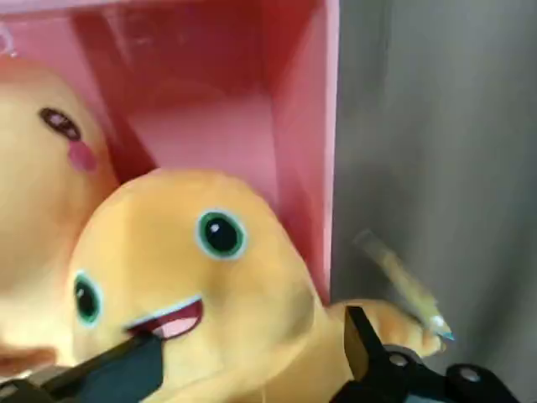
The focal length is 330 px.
Query: Estimate the left/right move needed to align the gripper with the yellow doll at pixel (194, 277). In cm, please.
Result: left 2.0 cm
Query: Does the hand have to go higher or lower in its camera image to point at the yellow doll at pixel (194, 277)?
Result: up
